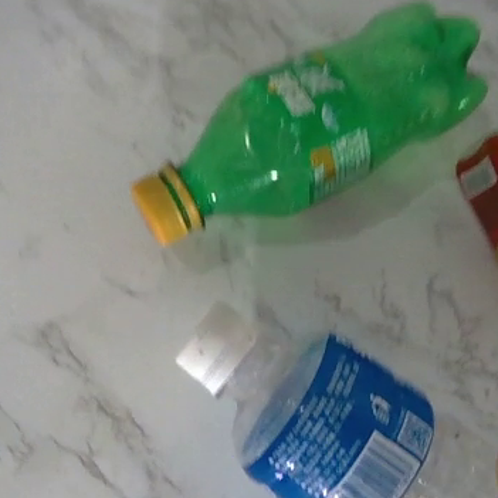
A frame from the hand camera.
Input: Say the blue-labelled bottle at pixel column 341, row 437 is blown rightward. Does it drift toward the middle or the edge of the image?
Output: the edge
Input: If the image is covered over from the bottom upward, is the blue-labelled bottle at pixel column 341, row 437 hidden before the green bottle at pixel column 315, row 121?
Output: yes
